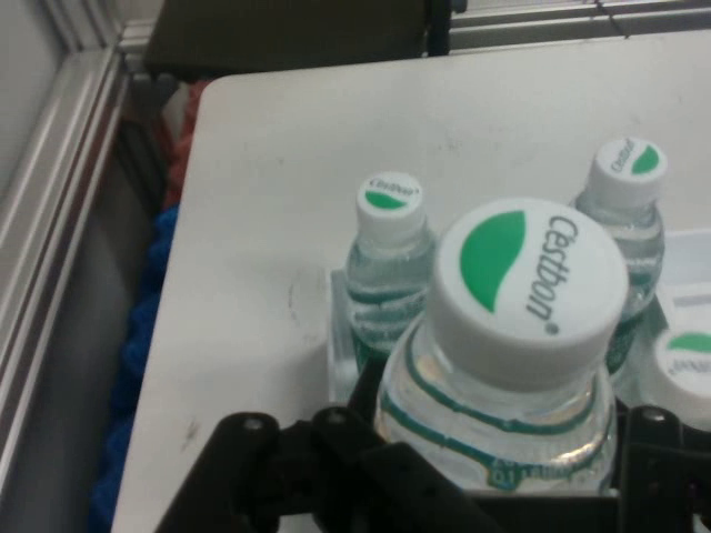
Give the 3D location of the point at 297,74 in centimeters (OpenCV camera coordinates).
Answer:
(-6.3, -20.4, 71.9)

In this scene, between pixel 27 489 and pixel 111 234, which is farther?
pixel 111 234

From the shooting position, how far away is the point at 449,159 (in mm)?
608

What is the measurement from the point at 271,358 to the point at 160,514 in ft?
0.417

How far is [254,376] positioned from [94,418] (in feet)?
1.213

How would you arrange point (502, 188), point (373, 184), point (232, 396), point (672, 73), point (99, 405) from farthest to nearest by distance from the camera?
1. point (99, 405)
2. point (672, 73)
3. point (502, 188)
4. point (232, 396)
5. point (373, 184)

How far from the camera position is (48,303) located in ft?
2.017

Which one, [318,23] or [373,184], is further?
[318,23]

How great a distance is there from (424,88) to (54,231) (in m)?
0.381

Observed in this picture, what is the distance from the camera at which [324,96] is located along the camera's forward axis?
0.690m

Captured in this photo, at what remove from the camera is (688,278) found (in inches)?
18.72

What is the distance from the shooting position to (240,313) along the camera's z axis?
1.717ft

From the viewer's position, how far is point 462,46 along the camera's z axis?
2.490ft

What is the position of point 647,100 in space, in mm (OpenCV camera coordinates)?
(269, -153, 628)

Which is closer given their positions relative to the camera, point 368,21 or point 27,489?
point 27,489

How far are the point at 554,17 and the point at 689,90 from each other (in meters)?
0.187

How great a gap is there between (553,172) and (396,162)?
13.8 centimetres

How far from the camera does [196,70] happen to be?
0.774 m

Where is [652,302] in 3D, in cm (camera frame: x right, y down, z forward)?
(15.8, 2.0, 36.1)

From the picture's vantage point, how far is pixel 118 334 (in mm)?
837

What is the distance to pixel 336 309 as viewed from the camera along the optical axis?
0.444 metres

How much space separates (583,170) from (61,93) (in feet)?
1.814

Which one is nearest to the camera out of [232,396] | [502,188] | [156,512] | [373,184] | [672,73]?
[373,184]
